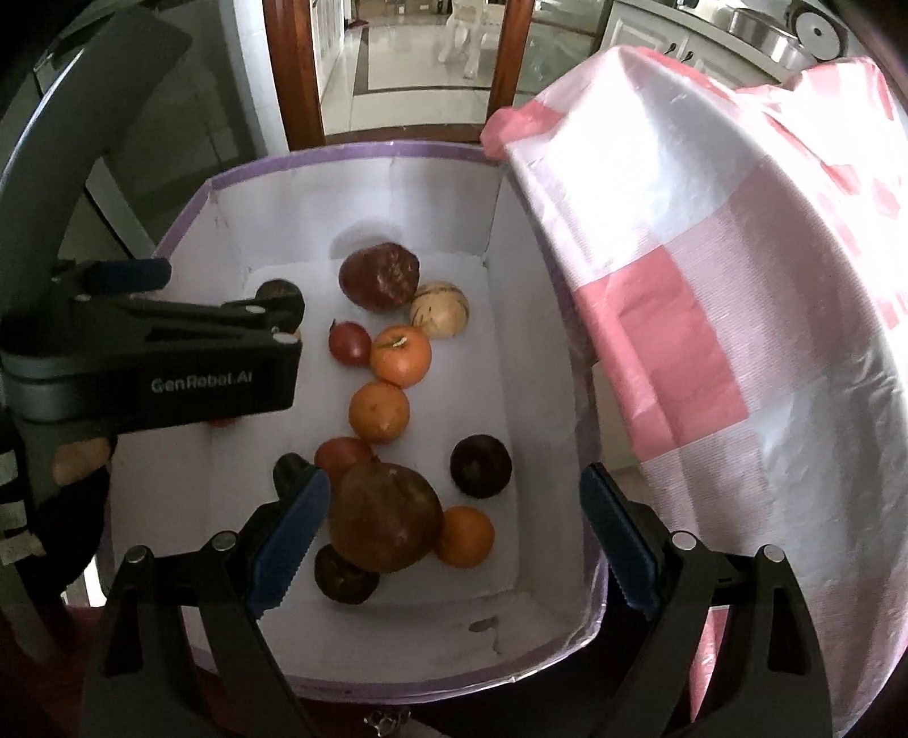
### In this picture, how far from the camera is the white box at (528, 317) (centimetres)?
It's roughly 22.2 cm from the lens.

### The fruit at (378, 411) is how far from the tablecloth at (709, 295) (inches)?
approx 7.7 in

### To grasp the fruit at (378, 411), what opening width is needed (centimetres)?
My estimate is 4.1 cm.

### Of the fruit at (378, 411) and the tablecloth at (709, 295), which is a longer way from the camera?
The fruit is further.

